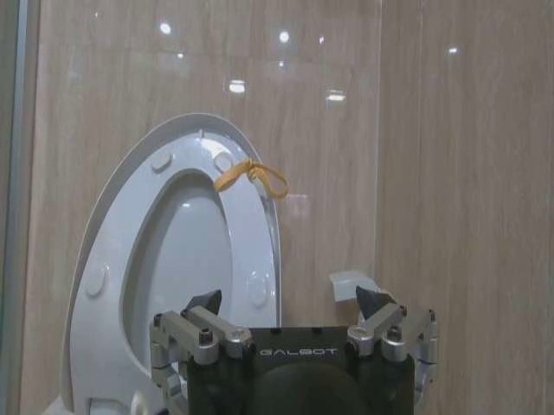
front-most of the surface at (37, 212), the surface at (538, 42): the surface at (538, 42)
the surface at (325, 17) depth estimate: 733 millimetres
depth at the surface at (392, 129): 633 millimetres
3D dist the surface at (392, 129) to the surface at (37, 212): 885 millimetres
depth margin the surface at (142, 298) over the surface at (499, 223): 241 millimetres
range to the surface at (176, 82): 730 millimetres
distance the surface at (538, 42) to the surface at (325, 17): 552 millimetres
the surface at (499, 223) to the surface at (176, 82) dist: 717 millimetres
